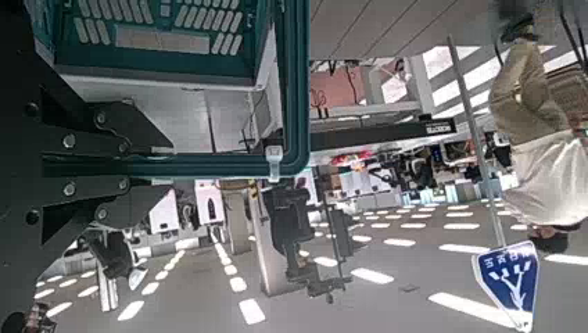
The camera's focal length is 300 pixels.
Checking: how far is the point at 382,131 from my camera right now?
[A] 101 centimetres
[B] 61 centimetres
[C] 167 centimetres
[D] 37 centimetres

C

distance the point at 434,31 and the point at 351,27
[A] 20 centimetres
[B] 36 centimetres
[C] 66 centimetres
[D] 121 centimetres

A

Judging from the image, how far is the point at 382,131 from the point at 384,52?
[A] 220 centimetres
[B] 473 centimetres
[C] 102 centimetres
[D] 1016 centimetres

C

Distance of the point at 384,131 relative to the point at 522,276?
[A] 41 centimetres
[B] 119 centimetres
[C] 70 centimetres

B

